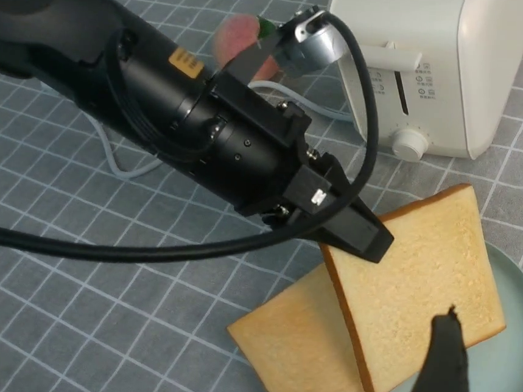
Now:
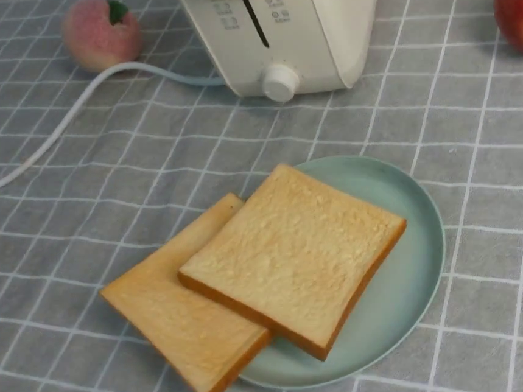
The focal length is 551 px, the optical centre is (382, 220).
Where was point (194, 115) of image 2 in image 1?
[321, 147]
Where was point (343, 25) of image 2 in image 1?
[486, 108]
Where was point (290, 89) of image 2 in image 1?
[418, 153]
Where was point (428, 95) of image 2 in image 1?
out of view
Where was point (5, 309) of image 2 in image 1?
[134, 298]
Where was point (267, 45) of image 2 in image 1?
[406, 112]
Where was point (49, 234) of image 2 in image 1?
[177, 233]
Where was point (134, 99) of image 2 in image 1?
hidden
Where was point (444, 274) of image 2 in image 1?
out of view
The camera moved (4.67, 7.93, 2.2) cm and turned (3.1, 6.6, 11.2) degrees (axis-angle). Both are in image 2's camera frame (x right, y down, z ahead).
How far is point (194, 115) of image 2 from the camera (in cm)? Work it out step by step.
In image 1: (321, 147)
Lens distortion: small
Without the rotation = (321, 147) rotated by (-3.1, -6.6, -11.2) degrees = (246, 195)
Shift in y = 195 - 115 = 80 px
Pixels from centre = 195 - 220 = -25 px
Depth = (focal length × move down - pixels from centre × move ahead) / shift = (551 × 7.93 - (-25) × 2.2) / 80 = (4369.43 - (-55)) / 80 = 4424.43 / 80 = 55.3 cm
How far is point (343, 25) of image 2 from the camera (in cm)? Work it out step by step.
In image 1: (486, 108)
Lens distortion: small
Without the rotation = (486, 108) rotated by (-3.1, -6.6, -11.2) degrees = (401, 128)
Shift in y = 128 - 25 = 103 px
Pixels from centre = 128 - 220 = -92 px
Depth = (focal length × move down - pixels from centre × move ahead) / shift = (551 × 7.93 - (-92) × 2.2) / 103 = (4369.43 - (-202.4)) / 103 = 4571.83 / 103 = 44.4 cm
